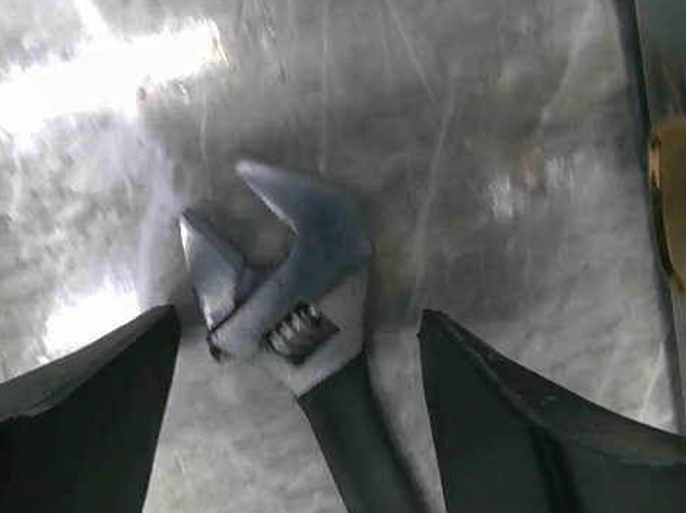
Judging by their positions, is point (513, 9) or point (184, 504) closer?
point (513, 9)

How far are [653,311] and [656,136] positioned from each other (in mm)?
72

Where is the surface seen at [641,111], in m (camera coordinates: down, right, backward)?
(-0.036, 0.074, -0.143)

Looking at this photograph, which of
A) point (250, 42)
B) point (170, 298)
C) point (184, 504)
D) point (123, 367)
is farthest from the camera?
point (184, 504)

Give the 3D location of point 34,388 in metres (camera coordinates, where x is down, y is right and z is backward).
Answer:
(0.021, -0.048, -0.087)

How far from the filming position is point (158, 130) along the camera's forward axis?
13.3cm

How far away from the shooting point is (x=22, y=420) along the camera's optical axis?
7.3 cm

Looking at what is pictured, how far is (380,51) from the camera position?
0.132 meters

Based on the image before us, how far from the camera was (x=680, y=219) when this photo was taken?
11.1 centimetres

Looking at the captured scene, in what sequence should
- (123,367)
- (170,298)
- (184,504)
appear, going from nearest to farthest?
(123,367) → (170,298) → (184,504)

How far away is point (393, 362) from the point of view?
0.163 meters

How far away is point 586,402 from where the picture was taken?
0.292ft

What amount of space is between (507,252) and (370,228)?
0.124ft

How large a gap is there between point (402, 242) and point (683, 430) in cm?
11.4

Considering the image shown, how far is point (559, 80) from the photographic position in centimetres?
13.8

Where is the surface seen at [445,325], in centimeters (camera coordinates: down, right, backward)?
(1.6, 2.3, -12.9)

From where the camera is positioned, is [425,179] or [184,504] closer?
[425,179]

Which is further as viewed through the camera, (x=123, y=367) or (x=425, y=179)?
(x=425, y=179)

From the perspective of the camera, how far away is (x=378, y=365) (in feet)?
0.536

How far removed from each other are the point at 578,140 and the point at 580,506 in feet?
0.351

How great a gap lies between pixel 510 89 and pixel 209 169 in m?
0.075

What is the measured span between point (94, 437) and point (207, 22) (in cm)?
9.0

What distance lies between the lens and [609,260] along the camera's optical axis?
15.8cm
